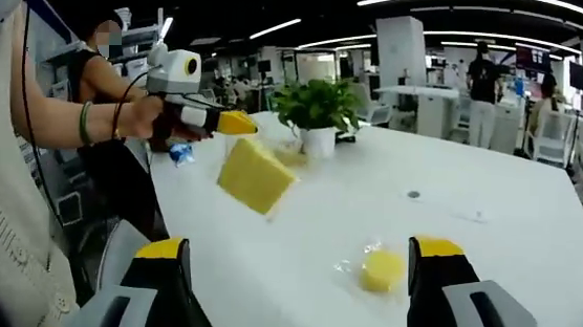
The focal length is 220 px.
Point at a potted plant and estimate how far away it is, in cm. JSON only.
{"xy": [317, 106], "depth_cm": 79.7}
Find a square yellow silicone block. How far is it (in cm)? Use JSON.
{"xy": [252, 174], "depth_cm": 27.7}
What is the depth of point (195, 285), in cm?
33.9
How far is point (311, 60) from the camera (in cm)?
562.0
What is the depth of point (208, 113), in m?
0.263
